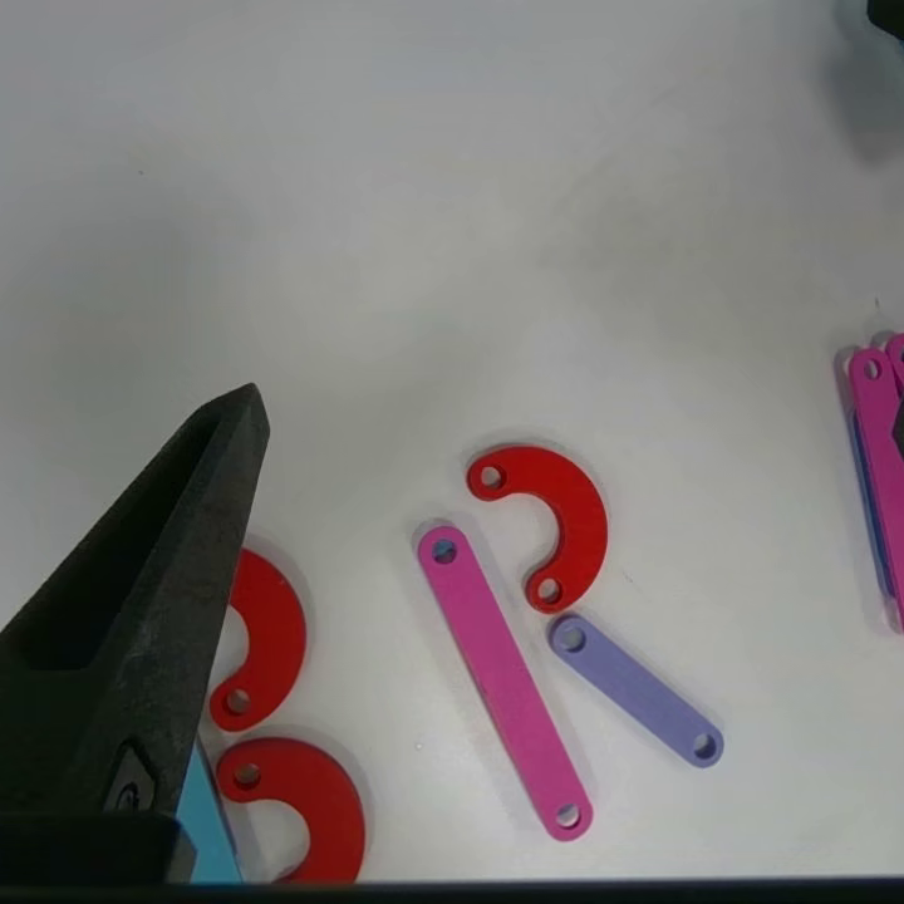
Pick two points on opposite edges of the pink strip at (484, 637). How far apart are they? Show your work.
Actual span: about 13.2 cm
Opposite edges: (434, 529), (576, 838)
Apparent span = sqrt((576 - 434)^2 + (838 - 529)^2) = 340 px
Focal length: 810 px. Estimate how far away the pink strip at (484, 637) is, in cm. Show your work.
Depth = focal length * actual span / apparent span = 810 * 13.2 / 340 = 31.4 cm
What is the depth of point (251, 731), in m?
0.300
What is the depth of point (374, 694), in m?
0.310
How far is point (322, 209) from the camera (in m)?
0.324
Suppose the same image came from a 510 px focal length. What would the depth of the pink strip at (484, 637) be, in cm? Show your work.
Depth = focal length * actual span / apparent span = 510 * 13.2 / 340 = 19.8 cm
